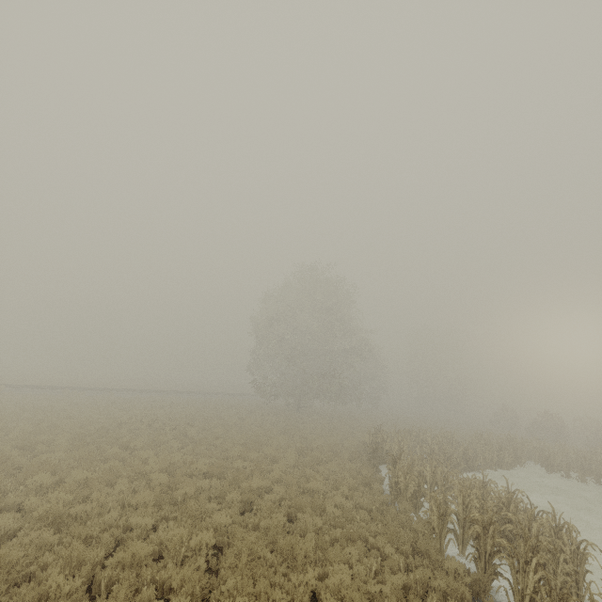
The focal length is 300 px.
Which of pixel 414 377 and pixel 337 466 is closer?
pixel 337 466

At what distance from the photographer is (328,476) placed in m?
14.2

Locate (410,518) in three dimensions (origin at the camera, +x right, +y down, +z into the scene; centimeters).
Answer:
(354, 703, 972)

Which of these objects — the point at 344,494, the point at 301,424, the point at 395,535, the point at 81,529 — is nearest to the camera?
the point at 81,529

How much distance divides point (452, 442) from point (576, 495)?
7001 mm

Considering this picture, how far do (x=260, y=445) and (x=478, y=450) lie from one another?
52.9 ft

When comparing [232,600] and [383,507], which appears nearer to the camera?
[232,600]

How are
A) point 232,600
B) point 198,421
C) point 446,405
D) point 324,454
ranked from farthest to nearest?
point 446,405, point 198,421, point 324,454, point 232,600

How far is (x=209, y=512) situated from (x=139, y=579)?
3.31m

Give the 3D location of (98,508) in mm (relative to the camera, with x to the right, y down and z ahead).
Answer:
(-5582, 5712, 8289)

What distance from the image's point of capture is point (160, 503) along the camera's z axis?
9.43 metres

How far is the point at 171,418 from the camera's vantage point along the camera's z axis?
2344cm

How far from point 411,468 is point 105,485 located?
478 inches

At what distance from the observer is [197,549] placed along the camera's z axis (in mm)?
7215

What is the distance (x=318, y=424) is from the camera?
90.9 ft

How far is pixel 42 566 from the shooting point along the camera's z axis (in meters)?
6.37

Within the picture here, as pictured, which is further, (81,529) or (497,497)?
(497,497)

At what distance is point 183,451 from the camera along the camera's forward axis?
596 inches
